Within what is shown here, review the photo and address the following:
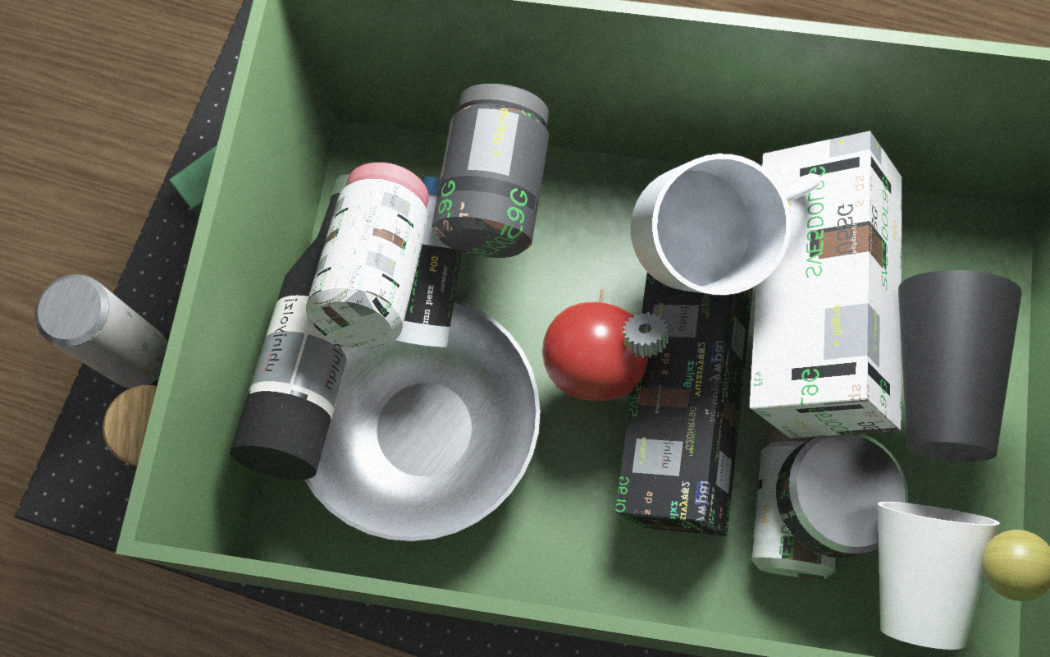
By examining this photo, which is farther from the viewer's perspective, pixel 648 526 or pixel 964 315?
pixel 648 526

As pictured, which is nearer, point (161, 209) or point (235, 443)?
point (235, 443)

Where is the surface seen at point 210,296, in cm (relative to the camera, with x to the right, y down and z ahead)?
(-20.3, -2.0, 73.6)

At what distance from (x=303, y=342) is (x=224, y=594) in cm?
82.1

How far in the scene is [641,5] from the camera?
75.3 centimetres

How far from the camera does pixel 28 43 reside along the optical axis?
5.727ft

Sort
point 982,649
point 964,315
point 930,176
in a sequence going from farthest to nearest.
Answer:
point 930,176 > point 982,649 > point 964,315

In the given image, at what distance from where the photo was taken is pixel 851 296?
745 mm

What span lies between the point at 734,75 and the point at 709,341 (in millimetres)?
189

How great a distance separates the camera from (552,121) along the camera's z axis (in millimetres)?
919

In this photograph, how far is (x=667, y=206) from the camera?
0.819m

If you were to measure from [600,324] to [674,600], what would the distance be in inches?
8.78

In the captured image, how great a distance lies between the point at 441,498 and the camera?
0.873 meters

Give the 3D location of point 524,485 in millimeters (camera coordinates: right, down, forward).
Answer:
(0, 121, 884)

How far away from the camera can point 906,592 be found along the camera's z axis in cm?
72.2

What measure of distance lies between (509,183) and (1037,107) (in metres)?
0.366

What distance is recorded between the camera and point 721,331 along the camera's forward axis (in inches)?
32.48
